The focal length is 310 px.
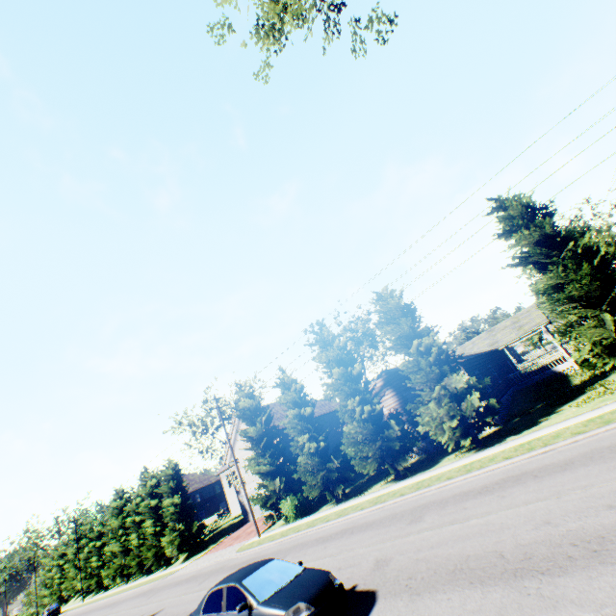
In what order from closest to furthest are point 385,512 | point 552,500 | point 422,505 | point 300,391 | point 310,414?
point 552,500 → point 422,505 → point 385,512 → point 310,414 → point 300,391

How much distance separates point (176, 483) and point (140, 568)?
574 inches

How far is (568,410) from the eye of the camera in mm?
15297

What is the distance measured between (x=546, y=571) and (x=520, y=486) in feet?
15.5

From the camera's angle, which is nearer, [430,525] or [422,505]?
[430,525]

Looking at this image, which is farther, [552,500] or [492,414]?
[492,414]

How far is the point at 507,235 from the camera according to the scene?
1616 cm

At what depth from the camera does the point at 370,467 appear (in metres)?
19.1

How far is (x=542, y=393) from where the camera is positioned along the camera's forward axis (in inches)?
904

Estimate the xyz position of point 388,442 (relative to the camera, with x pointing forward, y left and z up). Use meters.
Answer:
(19.64, -5.12, -8.56)

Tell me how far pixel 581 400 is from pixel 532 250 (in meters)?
8.02

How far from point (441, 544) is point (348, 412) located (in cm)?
1249

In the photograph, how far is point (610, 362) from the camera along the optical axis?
13.4m

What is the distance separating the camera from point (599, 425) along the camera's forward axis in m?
10.8

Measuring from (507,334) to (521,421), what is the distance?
12.9 m

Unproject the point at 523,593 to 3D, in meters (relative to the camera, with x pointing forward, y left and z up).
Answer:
(5.21, -3.64, -4.83)

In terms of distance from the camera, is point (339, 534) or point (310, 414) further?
point (310, 414)

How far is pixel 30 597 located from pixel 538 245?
117685 mm

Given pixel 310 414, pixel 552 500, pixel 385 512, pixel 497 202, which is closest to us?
pixel 552 500

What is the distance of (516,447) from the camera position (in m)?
13.3

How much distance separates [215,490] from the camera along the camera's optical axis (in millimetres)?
70062

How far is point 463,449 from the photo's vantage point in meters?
18.4

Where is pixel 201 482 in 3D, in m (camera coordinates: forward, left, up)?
(69.94, 24.15, -39.67)
